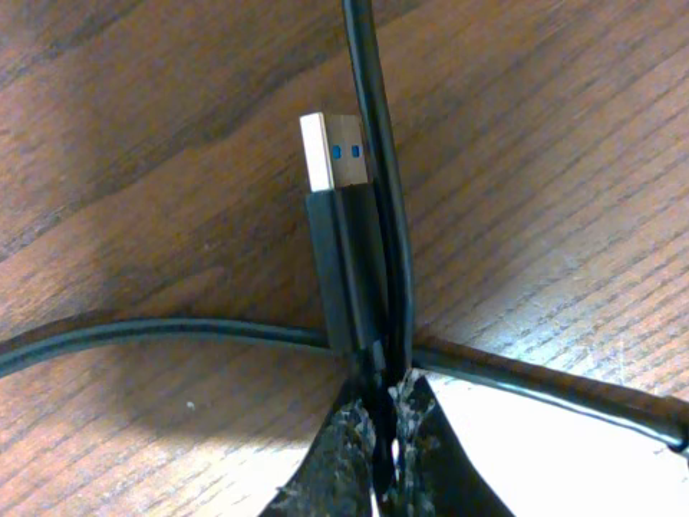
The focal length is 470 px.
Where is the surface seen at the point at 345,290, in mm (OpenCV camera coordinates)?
(0, 6, 81)

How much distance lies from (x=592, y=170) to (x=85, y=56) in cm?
9.6

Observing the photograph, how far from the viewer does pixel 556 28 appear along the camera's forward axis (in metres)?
0.081

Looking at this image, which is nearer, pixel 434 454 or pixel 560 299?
pixel 434 454

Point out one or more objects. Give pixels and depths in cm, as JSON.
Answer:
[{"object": "USB plug", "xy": [340, 216], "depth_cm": 7.8}]

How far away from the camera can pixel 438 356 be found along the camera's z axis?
0.094 metres

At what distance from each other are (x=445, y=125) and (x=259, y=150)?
0.116ft

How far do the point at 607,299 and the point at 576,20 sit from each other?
0.054 m

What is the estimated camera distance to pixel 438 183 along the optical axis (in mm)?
88

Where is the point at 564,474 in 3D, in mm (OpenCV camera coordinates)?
(49, 48, 100)

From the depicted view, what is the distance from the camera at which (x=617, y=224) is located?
88mm

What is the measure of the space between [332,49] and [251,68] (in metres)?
0.015

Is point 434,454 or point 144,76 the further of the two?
point 144,76

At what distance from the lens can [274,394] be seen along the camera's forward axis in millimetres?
99

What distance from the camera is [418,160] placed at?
0.287 feet

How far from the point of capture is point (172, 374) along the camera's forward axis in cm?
9.9

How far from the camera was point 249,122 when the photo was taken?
88 mm
